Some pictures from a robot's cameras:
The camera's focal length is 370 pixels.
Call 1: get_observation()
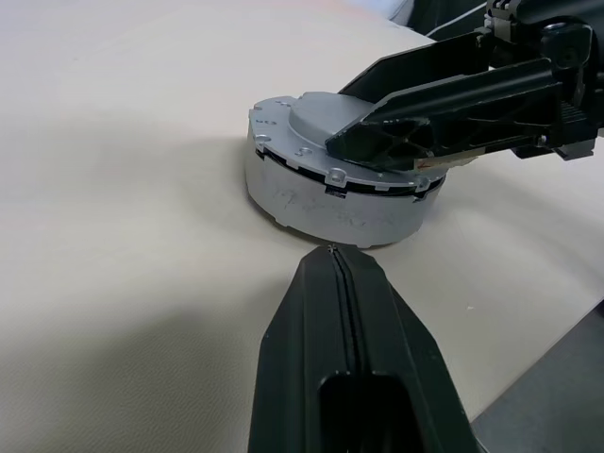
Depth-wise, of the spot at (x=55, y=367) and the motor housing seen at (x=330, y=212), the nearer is the spot at (x=55, y=367).
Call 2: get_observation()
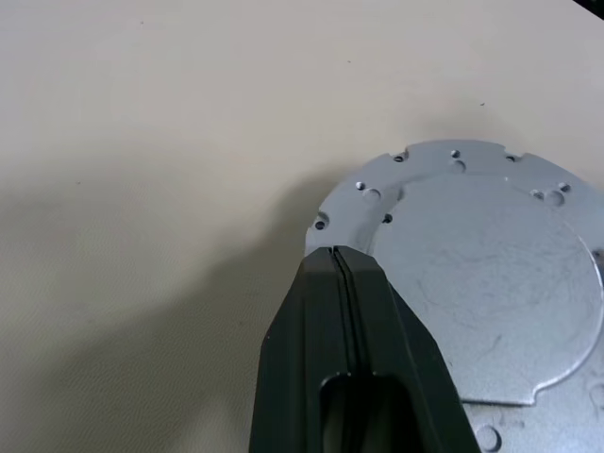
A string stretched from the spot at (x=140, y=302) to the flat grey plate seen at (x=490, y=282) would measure 0.098 m.
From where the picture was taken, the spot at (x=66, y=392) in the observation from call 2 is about 0.093 m away.
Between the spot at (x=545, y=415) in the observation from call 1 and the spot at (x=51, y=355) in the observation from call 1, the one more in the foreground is the spot at (x=51, y=355) in the observation from call 1.
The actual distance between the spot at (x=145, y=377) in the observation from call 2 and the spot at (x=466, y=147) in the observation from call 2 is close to 0.117 m.
